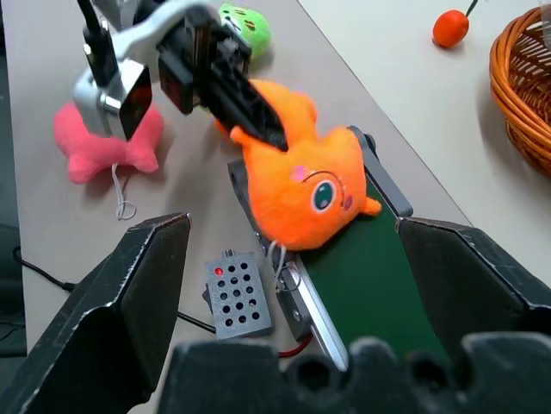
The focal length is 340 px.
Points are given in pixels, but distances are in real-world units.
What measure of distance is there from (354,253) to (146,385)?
0.172m

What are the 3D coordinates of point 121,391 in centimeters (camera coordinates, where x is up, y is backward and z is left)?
(-3.5, -6.4, 2.8)

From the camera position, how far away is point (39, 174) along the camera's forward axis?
1.043 ft

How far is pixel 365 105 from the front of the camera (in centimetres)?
38.8

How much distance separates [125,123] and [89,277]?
0.156 meters

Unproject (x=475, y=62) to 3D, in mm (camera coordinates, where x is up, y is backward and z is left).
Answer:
(185, -433, -263)

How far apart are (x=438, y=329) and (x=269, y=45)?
1.421ft

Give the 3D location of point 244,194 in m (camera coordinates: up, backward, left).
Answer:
(0.009, -0.245, 0.019)

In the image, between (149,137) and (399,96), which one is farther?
(399,96)

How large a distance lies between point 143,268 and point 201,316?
0.664 ft

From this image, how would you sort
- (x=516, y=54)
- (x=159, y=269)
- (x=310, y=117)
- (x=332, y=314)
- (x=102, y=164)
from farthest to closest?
1. (x=516, y=54)
2. (x=102, y=164)
3. (x=310, y=117)
4. (x=332, y=314)
5. (x=159, y=269)

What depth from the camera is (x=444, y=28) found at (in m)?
0.436

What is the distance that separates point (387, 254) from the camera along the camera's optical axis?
0.219 metres

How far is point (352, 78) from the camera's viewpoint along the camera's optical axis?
0.413 meters

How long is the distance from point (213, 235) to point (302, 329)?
109 mm

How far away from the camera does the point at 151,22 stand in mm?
209

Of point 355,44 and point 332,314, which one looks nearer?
point 332,314

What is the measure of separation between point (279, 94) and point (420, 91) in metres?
0.251

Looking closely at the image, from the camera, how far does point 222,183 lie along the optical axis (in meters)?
0.322

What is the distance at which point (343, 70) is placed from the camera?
422mm

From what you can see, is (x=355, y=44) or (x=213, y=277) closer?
(x=213, y=277)

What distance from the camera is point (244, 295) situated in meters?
0.236

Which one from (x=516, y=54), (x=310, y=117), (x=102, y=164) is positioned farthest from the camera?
(x=516, y=54)
